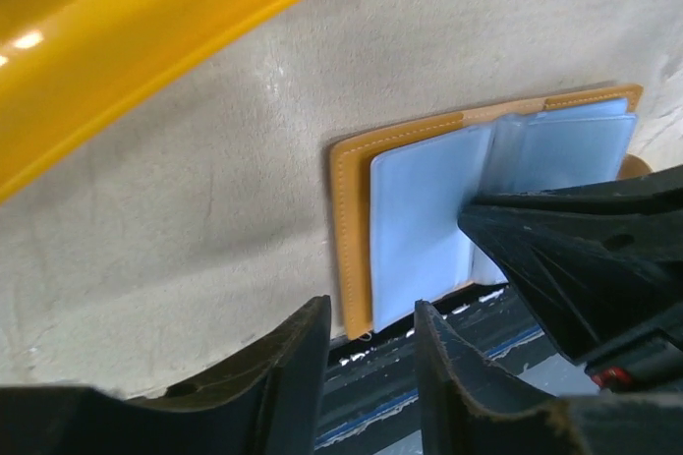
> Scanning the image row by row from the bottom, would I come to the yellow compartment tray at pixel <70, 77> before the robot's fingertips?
no
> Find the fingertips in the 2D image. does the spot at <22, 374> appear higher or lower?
lower
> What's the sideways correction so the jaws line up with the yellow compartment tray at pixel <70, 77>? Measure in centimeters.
left by 5
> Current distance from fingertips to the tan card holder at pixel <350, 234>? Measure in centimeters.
4
